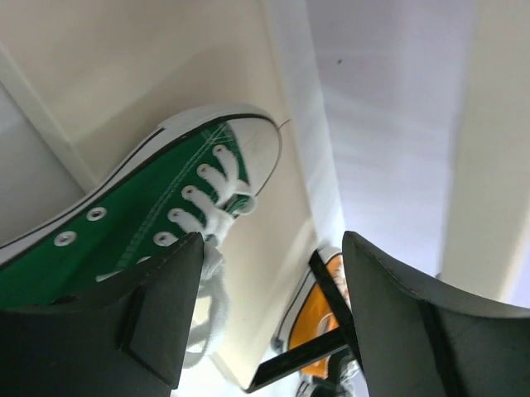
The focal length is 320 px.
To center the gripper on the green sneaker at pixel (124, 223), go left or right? Left
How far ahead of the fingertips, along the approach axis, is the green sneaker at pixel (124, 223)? ~1.5 cm
